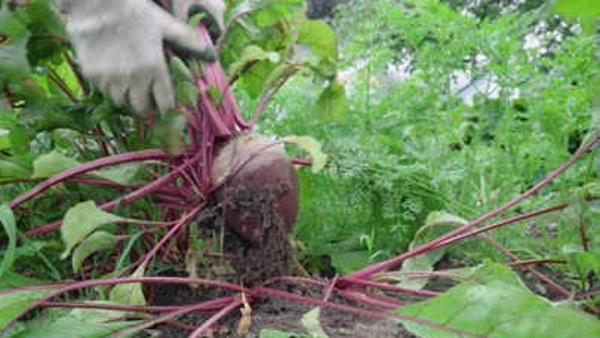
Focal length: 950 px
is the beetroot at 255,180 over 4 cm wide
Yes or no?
yes

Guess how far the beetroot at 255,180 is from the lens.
roughly 111.6 cm

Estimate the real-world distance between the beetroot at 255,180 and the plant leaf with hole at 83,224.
roughly 20.7 cm

